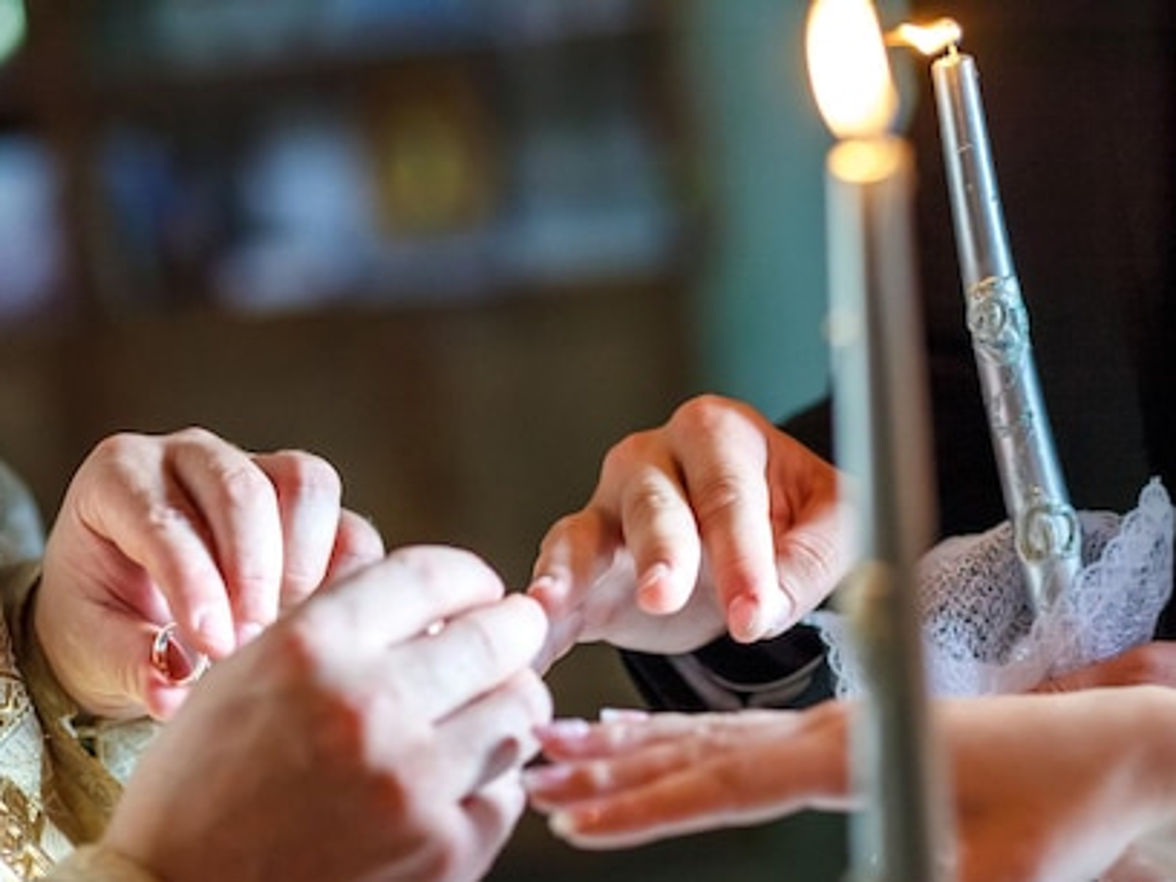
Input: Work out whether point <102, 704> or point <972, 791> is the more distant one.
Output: Point <102, 704>, by depth.
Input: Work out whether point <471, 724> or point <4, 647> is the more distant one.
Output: Point <4, 647>, by depth.
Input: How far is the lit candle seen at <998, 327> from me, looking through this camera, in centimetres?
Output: Estimated at 108 cm.
